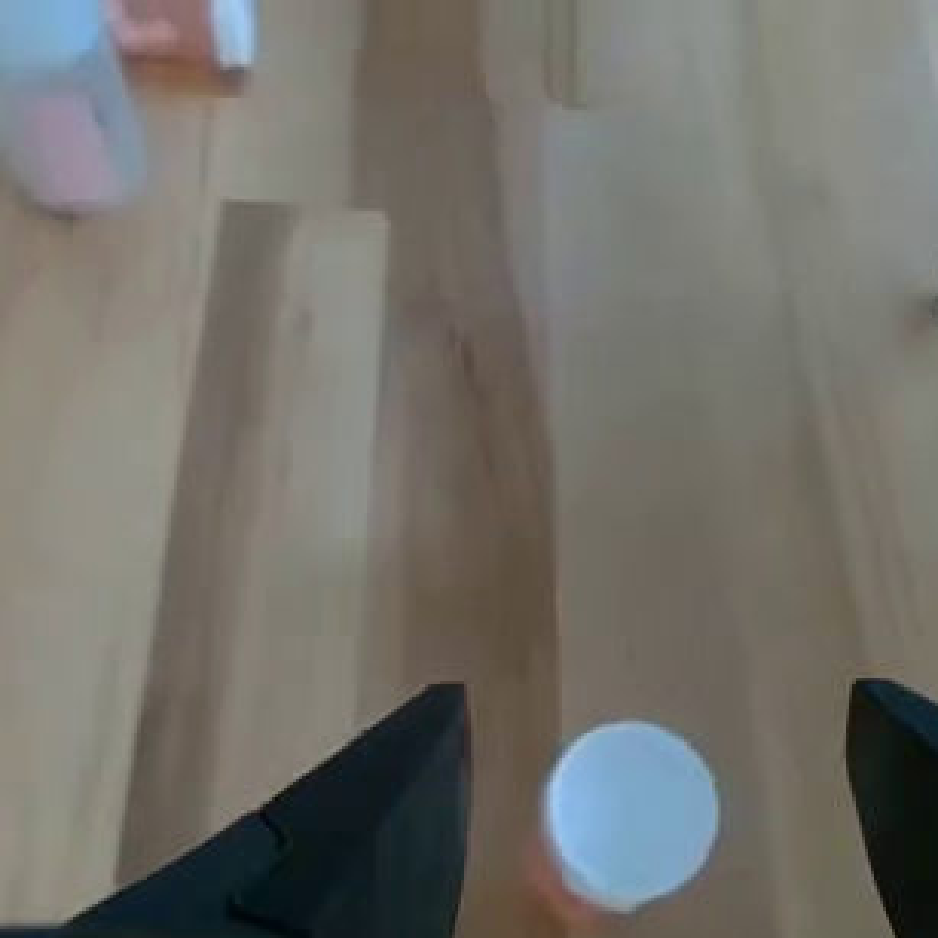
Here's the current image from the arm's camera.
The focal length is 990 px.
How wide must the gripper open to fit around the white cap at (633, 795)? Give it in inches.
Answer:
Close to 1.0 inches.
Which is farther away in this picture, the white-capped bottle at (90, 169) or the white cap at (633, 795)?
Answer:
The more distant is the white-capped bottle.
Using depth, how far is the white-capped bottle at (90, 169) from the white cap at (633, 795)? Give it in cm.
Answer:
Close to 21.1 centimeters.
